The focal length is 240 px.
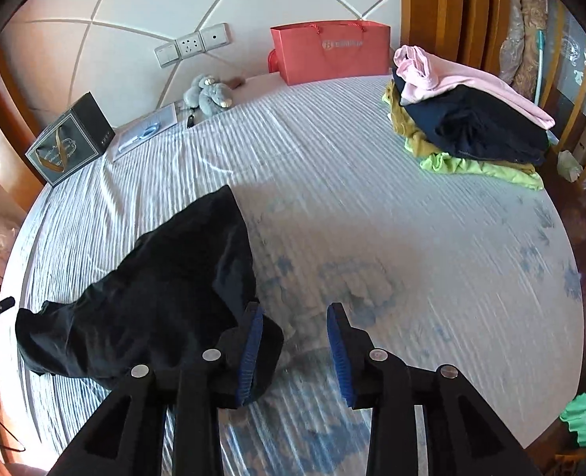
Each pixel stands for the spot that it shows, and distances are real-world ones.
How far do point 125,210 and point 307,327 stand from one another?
0.36 m

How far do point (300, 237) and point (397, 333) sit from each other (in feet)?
0.47

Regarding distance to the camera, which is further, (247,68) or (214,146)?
(247,68)

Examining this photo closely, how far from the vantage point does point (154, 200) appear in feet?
1.14

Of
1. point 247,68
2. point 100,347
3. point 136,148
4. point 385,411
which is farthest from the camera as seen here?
point 247,68

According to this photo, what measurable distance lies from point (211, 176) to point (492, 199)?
425 millimetres

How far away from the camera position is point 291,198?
30.4 cm

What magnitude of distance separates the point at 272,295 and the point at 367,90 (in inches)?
19.07

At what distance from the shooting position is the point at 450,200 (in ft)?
0.88

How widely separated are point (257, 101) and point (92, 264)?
18.15 inches

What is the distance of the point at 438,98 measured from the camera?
0.22m

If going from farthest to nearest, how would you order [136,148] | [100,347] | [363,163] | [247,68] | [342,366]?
[247,68] > [136,148] > [363,163] > [100,347] > [342,366]

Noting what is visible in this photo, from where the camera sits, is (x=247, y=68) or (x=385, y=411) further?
(x=247, y=68)

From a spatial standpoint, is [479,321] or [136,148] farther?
[136,148]

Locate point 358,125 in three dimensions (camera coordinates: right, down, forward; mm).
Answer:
(113, -196, 379)

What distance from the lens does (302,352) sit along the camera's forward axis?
20.3 cm

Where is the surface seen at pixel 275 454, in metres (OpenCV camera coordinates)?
(-0.016, 0.191, 0.151)

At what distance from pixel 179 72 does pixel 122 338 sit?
0.87m

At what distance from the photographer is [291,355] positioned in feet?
0.67

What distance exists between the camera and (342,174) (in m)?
0.32

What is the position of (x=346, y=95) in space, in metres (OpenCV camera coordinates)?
(0.114, -0.309, 0.450)

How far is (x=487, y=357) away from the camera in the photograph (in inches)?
6.43

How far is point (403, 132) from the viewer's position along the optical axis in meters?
0.32
